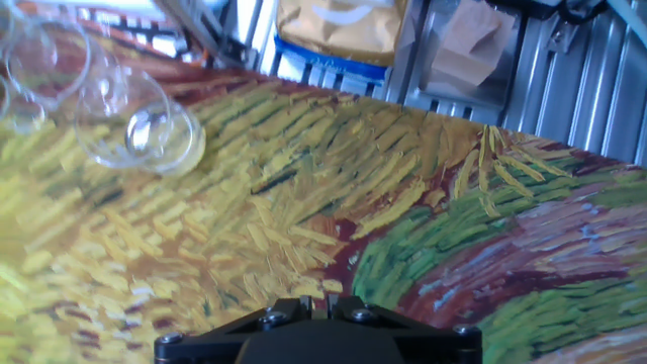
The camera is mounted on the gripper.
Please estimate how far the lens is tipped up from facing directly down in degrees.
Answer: 6
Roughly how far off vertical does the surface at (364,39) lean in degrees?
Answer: 75
